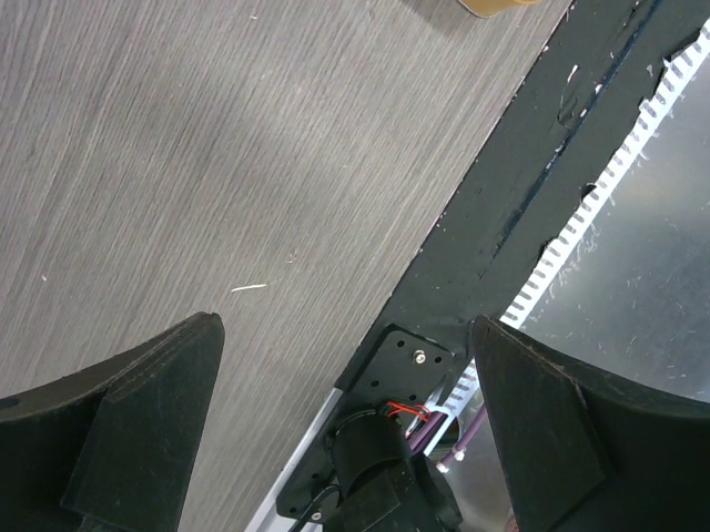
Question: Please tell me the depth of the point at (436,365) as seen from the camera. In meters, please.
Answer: 0.37 meters

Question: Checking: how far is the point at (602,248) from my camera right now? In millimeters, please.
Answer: 378 millimeters

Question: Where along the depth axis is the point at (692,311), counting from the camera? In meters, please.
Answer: 0.44 meters

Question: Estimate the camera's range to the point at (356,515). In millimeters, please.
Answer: 259 millimeters

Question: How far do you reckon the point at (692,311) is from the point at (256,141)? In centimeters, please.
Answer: 45 centimeters

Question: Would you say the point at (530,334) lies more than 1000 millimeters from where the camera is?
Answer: No

